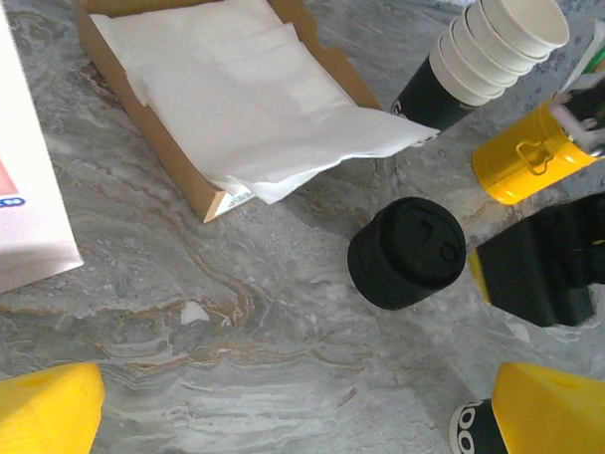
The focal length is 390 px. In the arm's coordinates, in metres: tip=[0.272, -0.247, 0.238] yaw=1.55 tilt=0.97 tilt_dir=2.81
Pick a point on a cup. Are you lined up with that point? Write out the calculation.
Cup: at (532, 25)
Going straight down, the gripper lands at: (170, 415)
Gap right in the image ≈ 0.239 m
Gap up in the image ≈ 0.310 m
Image right, in the arm's axes = (cos(yaw), sin(yaw)) = (cos(1.55), sin(1.55)) = (0.021, 1.000)
Image up, in the arm's axes = (-sin(yaw), cos(yaw)) = (-1.000, 0.021)
Move = gap right · image right + gap up · image up = 0.239 · (0.021, 1.000) + 0.310 · (-1.000, 0.021) = (-0.305, 0.246) m
Goal = tip + move = (0.272, -0.247) + (-0.305, 0.246) = (-0.033, -0.001) m
Length of the move = √((-0.305)² + 0.246²) = 0.392 m
Lined up (within 0.02 m)? 0.392 ≥ 0.02, so no
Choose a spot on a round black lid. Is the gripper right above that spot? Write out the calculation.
Round black lid: at (422, 239)
Going straight down, the gripper lands at: (170, 415)
Gap right in the image ≈ 0.185 m
Gap up in the image ≈ 0.144 m
Image right, in the arm's axes = (cos(yaw), sin(yaw)) = (cos(1.55), sin(1.55)) = (0.021, 1.000)
Image up, in the arm's axes = (-sin(yaw), cos(yaw)) = (-1.000, 0.021)
Move = gap right · image right + gap up · image up = 0.185 · (0.021, 1.000) + 0.144 · (-1.000, 0.021) = (-0.140, 0.188) m
Goal = tip + move = (0.272, -0.247) + (-0.140, 0.188) = (0.132, -0.059) m
Length of the move = √((-0.140)² + 0.188²) = 0.234 m
Lined up (within 0.02 m)? 0.234 ≥ 0.02, so no
